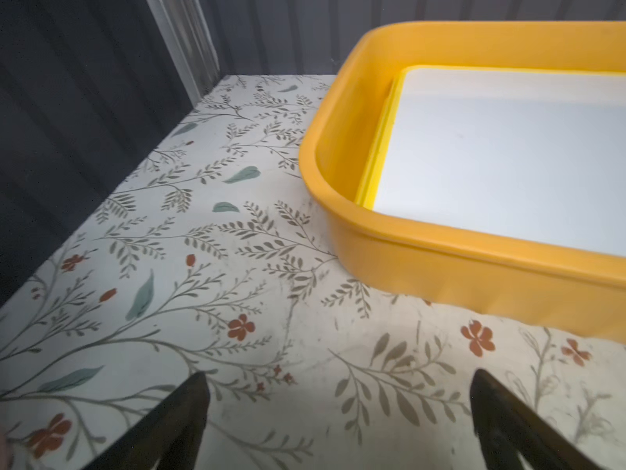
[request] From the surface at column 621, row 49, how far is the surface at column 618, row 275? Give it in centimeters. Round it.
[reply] Looks like 26 cm.
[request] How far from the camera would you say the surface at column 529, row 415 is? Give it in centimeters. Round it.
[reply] Close to 7 cm.
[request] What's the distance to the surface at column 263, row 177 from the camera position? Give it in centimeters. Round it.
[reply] Somewhere near 24 cm.
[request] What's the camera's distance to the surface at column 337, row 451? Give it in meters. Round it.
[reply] It's roughly 0.11 m from the lens.
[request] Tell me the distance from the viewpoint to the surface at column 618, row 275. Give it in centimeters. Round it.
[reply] That's 7 cm.
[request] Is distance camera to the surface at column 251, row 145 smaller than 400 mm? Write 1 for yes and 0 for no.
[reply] 1
